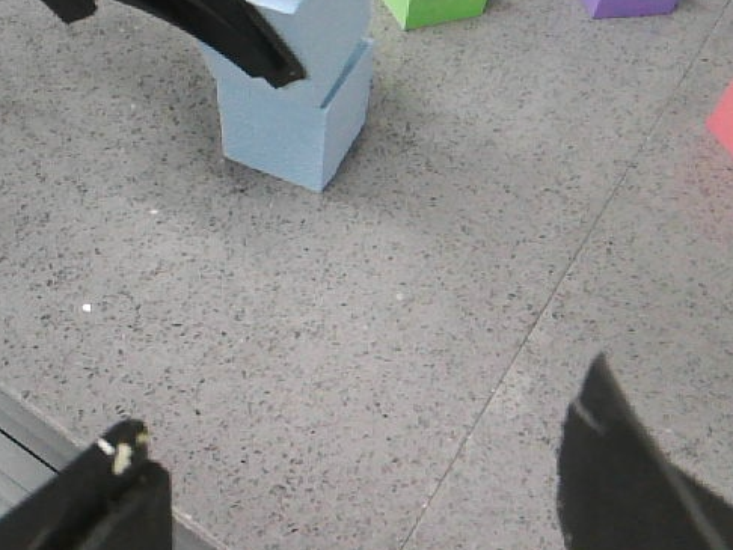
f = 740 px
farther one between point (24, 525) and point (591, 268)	Point (591, 268)
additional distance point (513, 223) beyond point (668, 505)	31.6 cm
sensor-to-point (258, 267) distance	36.8 cm
